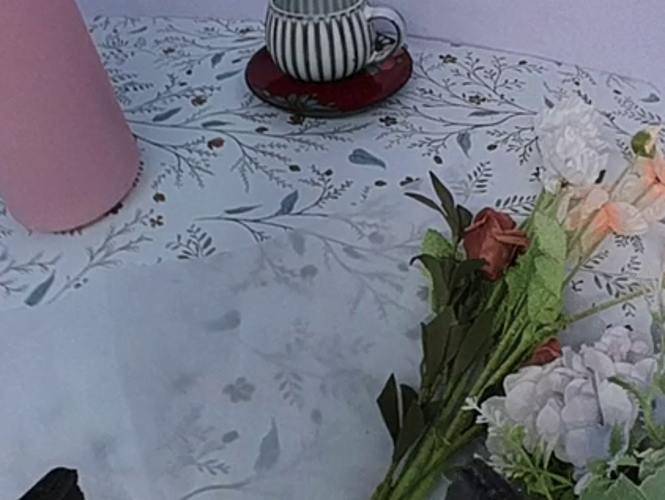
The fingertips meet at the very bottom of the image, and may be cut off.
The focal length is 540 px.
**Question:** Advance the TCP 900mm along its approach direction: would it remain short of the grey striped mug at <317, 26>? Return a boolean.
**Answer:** false

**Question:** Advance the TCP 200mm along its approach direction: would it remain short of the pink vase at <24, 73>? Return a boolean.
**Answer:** true

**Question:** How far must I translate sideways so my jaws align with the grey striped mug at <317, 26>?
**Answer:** 5.0cm to the right

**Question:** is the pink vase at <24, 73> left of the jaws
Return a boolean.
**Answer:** true

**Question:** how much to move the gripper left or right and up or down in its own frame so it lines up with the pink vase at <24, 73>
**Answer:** 15.0cm to the left, 4.0cm up

